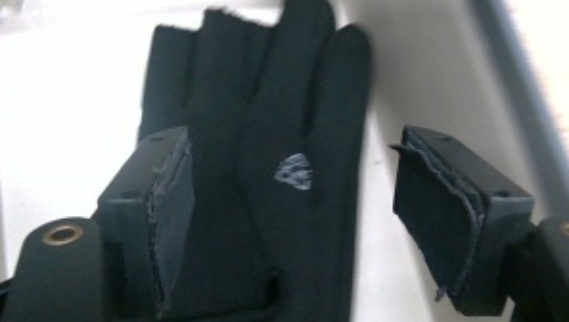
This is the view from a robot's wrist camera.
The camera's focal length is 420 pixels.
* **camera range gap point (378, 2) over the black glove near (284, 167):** 2.9 cm
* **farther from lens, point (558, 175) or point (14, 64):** point (14, 64)
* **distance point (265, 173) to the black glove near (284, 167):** 0.8 cm
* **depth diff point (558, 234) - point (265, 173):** -9.4 cm
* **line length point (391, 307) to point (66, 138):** 16.7 cm
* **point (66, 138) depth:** 18.3 cm
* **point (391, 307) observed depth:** 19.1 cm
